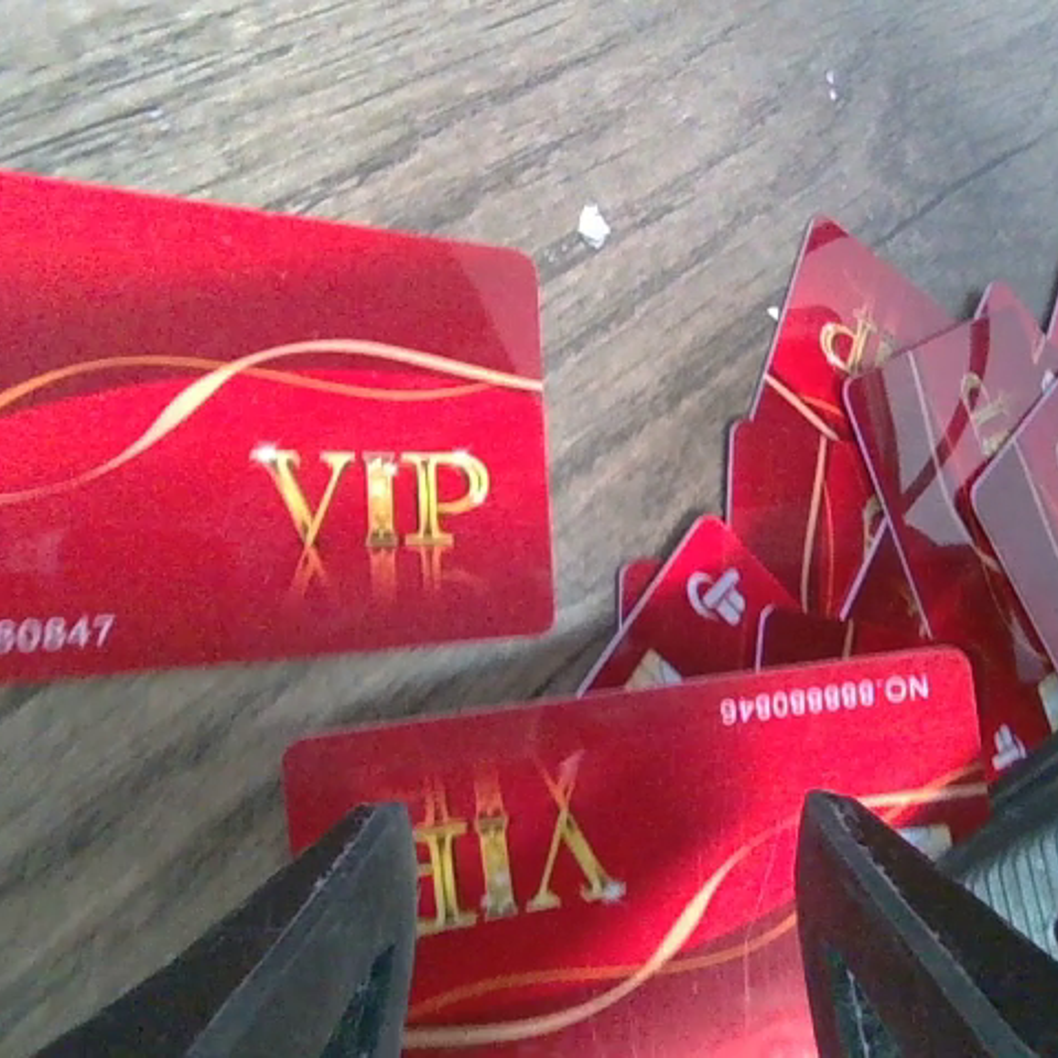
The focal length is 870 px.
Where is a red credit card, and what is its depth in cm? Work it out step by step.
Pixel: (212, 430)
Opposite edges: (220, 208), (220, 660)
Size in pixels = 660 - 208 = 452 px
Physical size ≈ 5.3 cm
Depth = focal length × physical size / size in pixels = 870 × 5.3 / 452 = 10.2 cm
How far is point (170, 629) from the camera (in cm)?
9.5
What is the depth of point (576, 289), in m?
0.125
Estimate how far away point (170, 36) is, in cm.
10.0
